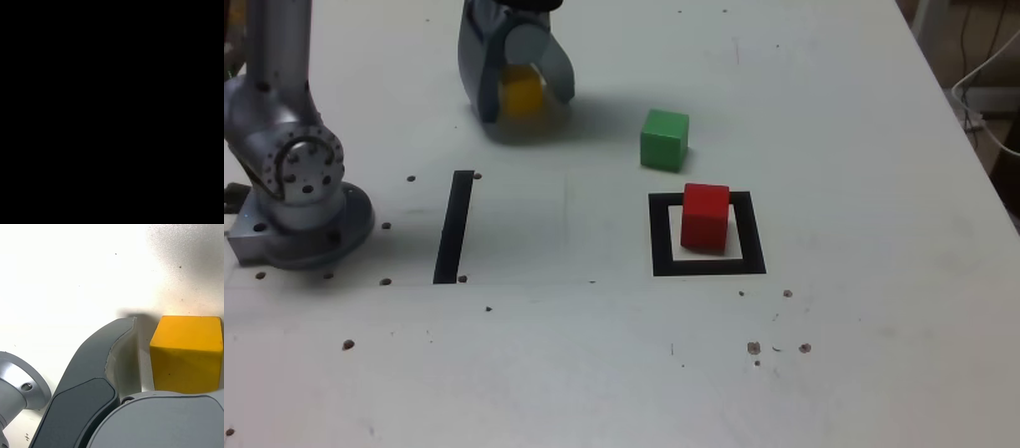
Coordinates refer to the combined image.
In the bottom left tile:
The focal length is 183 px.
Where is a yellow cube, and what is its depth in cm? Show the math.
Pixel: (187, 359)
Edges: (150, 353), (223, 355)
Apparent span = sqrt((223 - 150)^2 + (355 - 353)^2) = 73 px
Physical span: about 4.0 cm
Distance from the camera = focal length * physical span / apparent span = 183 * 4.0 / 73 = 10.0 cm
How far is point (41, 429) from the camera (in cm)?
6.0
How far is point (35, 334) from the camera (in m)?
0.201
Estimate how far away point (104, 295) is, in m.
0.145
